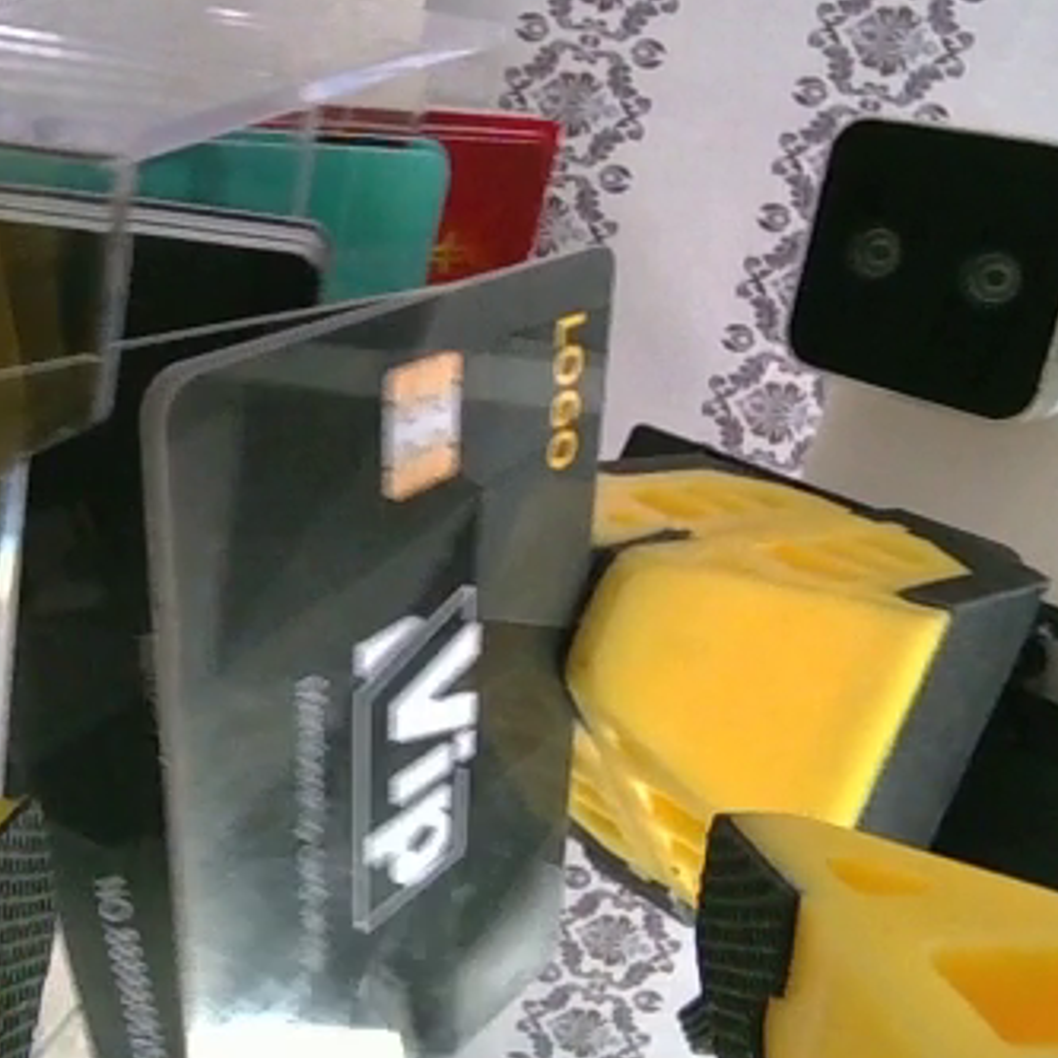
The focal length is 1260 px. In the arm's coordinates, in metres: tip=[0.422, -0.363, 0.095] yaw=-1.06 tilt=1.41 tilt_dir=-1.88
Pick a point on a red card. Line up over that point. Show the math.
Red card: at (484, 173)
Where the gripper would land: (225, 826)
Error right in the picture ≈ 0.090 m
Error up in the picture ≈ -0.055 m, ignoring height (the point only appears above the landing spot because of the viewpoint)
Picture right, in the arm's axes = (cos(yaw), sin(yaw)) = (cos(-1.06), sin(-1.06)) = (0.489, -0.872)
Picture up, in the arm's axes = (-sin(yaw), cos(yaw)) = (0.872, 0.489)
Move = error right × picture right + error up × picture up = 0.090 × (0.489, -0.872) + (-0.055) × (0.872, 0.489) = (-0.004, -0.105) m
Target = tip + move = (0.422, -0.363) + (-0.004, -0.105) = (0.418, -0.468) m
Length of the move = √((-0.004)² + (-0.105)²) = 0.105 m
Lined up to begin with (within 0.02 m)? 0.105 ≥ 0.02, so no
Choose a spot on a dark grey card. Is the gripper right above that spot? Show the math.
Dark grey card: at (357, 687)
Where the gripper would land: (225, 826)
Error right in the picture ≈ 0.013 m
Error up in the picture ≈ -0.004 m
Picture right, in the arm's axes = (cos(yaw), sin(yaw)) = (cos(-1.06), sin(-1.06)) = (0.489, -0.872)
Picture up, in the arm's axes = (-sin(yaw), cos(yaw)) = (0.872, 0.489)
Move = error right × picture right + error up × picture up = 0.013 × (0.489, -0.872) + (-0.004) × (0.872, 0.489) = (0.003, -0.013) m
Target = tip + move = (0.422, -0.363) + (0.003, -0.013) = (0.425, -0.376) m
Length of the move = √(0.003² + (-0.013)²) = 0.013 m
Lined up (within 0.02 m)? 0.013 < 0.02, so yes
